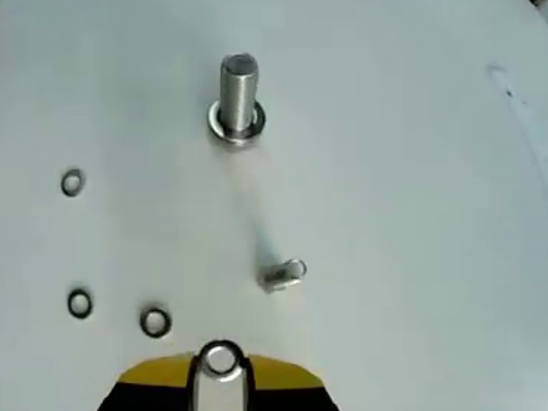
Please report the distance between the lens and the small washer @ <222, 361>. approximately 12.0 centimetres
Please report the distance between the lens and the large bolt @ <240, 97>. approximately 15.3 centimetres
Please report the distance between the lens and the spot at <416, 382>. approximately 16.9 centimetres
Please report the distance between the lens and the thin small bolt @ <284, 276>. approximately 13.5 centimetres
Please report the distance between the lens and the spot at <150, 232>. approximately 17.3 centimetres
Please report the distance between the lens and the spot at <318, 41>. approximately 24.3 centimetres
